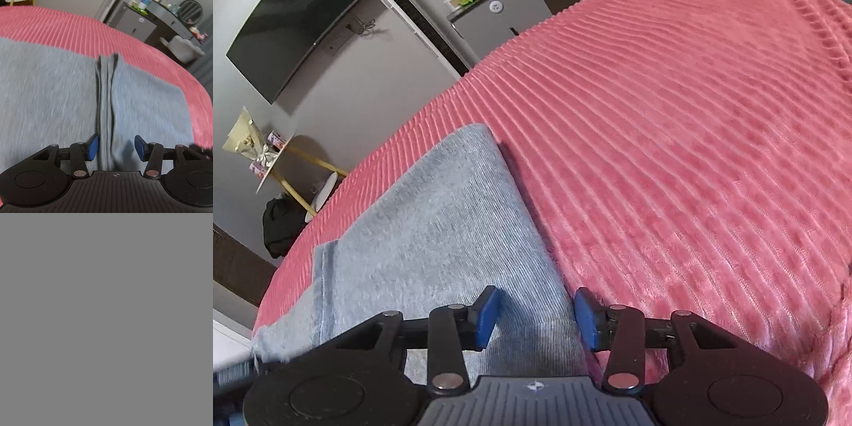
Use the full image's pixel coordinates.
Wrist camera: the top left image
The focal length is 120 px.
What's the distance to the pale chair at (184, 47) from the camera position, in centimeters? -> The pale chair at (184, 47) has a depth from the camera of 104.9 centimeters.
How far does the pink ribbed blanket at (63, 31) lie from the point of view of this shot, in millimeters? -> The z-distance from the camera to the pink ribbed blanket at (63, 31) is 273 millimeters.
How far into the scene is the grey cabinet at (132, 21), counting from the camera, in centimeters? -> The grey cabinet at (132, 21) appears at a camera distance of 105.6 centimeters.
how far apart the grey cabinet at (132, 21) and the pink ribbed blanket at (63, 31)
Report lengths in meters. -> Measured in 3D, the distance from the grey cabinet at (132, 21) to the pink ribbed blanket at (63, 31) is 1.121 meters.
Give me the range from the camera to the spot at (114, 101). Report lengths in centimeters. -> In camera coordinates, the spot at (114, 101) has a depth of 16.8 centimeters.
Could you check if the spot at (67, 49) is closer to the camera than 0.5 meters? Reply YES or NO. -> YES
